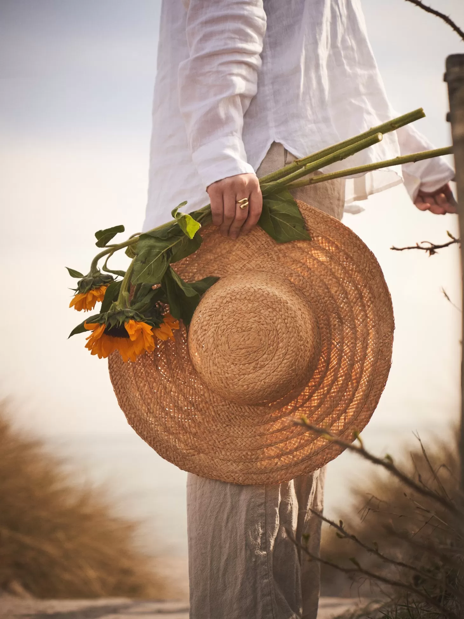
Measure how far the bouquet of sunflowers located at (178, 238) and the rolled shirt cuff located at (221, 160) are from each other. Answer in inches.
Around 5.3 inches, point to point.
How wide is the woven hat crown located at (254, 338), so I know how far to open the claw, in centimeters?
Somewhere near 19.1 centimeters.
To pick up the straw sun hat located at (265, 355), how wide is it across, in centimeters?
43.7 centimeters
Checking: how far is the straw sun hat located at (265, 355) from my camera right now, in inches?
47.9 inches or so.
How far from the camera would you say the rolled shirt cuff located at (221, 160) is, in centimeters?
It's roughly 127.3 centimeters from the lens.
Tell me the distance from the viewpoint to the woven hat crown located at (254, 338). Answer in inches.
The camera is 48.1 inches from the woven hat crown located at (254, 338).
